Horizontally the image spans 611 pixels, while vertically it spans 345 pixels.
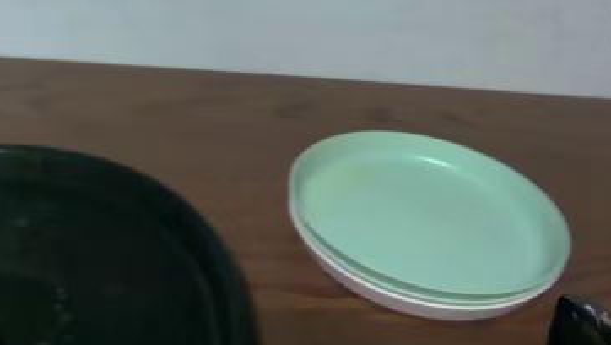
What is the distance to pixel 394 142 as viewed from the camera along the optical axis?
457 millimetres

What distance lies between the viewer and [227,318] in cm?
29.5

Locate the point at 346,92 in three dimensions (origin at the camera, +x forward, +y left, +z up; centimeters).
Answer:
(58.8, -4.3, 8.6)

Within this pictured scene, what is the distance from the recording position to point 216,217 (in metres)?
0.388

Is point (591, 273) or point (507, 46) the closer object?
point (591, 273)

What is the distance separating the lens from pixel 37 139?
44.9cm

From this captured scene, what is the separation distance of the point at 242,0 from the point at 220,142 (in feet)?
0.577

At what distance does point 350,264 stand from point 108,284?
0.472 feet

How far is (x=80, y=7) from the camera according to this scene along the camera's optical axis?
555mm

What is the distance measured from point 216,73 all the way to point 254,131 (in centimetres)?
13.1

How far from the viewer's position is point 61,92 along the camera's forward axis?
52.5 cm

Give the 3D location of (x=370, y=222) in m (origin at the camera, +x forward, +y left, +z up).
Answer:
(0.390, -0.045, -0.035)

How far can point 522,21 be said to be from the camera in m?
0.587

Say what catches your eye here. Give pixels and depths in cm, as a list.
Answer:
- plates (427, 210): 41.0 cm

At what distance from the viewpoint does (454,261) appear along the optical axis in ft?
1.203

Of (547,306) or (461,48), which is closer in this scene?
(547,306)

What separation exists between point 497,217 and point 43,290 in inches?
12.23
